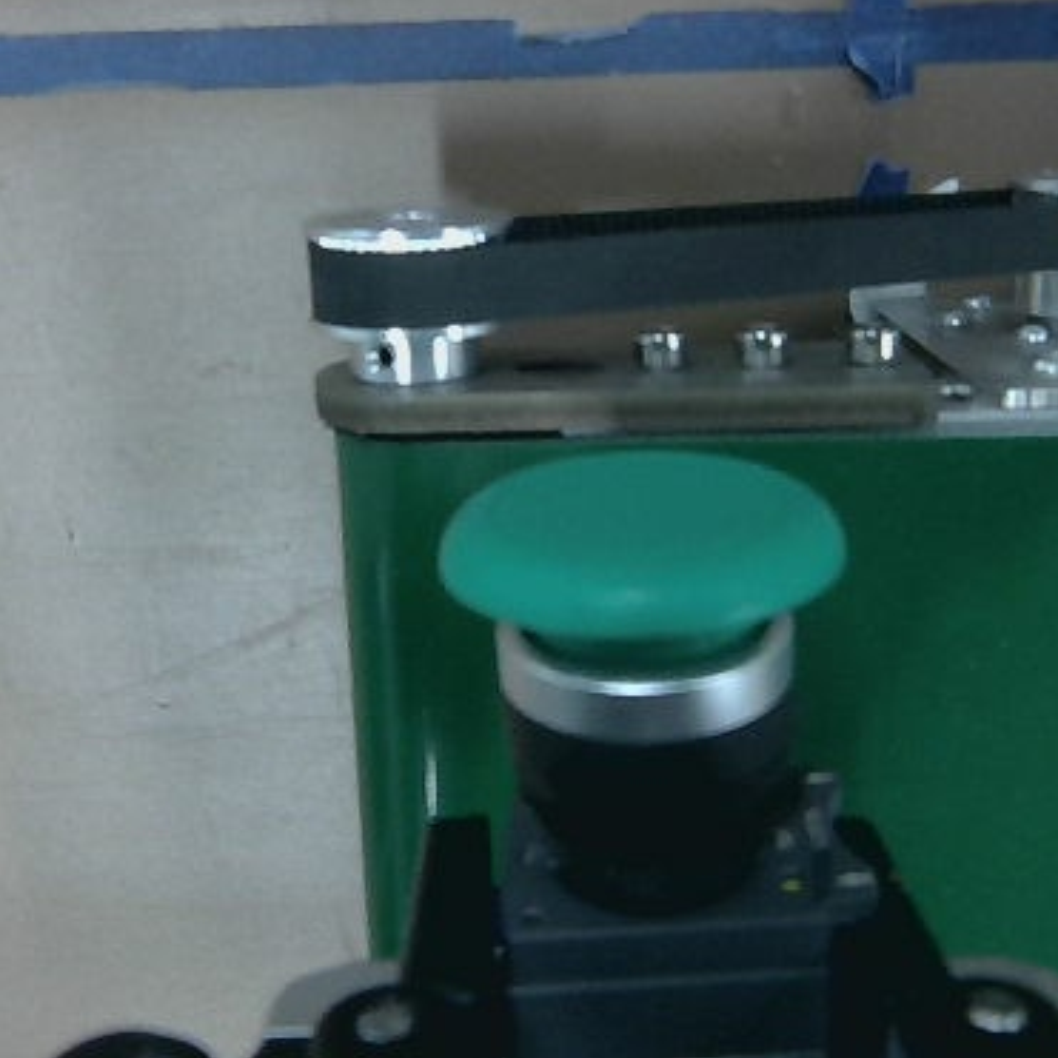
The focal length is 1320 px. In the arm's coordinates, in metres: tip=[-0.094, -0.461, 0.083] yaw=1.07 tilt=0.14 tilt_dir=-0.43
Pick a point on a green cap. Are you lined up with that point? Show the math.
Green cap: at (634, 560)
Going straight down, the gripper lands at: (646, 898)
Gap right in the picture ≈ -0.002 m
Gap up in the picture ≈ 0.050 m
Picture right, in the arm's axes = (cos(yaw), sin(yaw)) = (cos(1.07), sin(1.07)) = (0.480, 0.877)
Picture up, in the arm's axes = (-sin(yaw), cos(yaw)) = (-0.877, 0.480)
Move = gap right * picture right + gap up * picture up = -0.002 * (0.480, 0.877) + 0.050 * (-0.877, 0.480) = (-0.045, 0.022) m
Target = tip + move = (-0.094, -0.461) + (-0.045, 0.022) = (-0.139, -0.439) m
Distance to move = sqrt((-0.045)^2 + 0.022^2) = 0.050 m
Lined up (within 0.02 m)? 0.050 >= 0.02, so no
